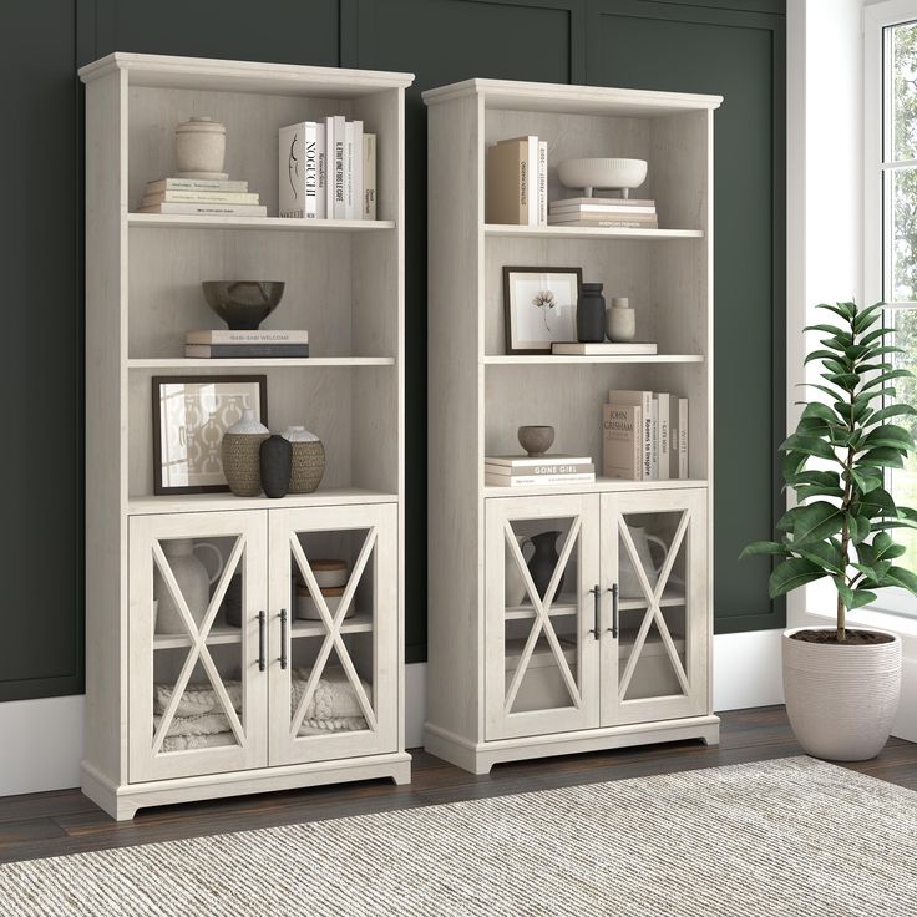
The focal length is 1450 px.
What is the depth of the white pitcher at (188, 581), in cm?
395.3
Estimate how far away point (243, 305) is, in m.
4.117
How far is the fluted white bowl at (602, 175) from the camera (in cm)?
456.2
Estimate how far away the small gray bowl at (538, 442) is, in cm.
449.6
